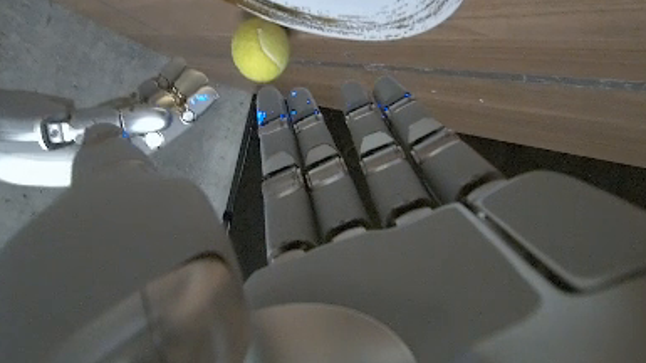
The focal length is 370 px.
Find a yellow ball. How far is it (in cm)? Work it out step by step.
Position in the image: (260, 37)
Edges: (231, 44), (286, 57)
Size in pixels = √((286 - 231)² + (57 - 44)²) = 57 px
True size ≈ 6.8 cm
Depth = focal length · true size / size in pixels = 370 · 6.8 / 57 = 44.1 cm
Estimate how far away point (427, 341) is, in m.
0.055
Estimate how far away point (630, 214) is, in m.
0.061
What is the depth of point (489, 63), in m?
0.364
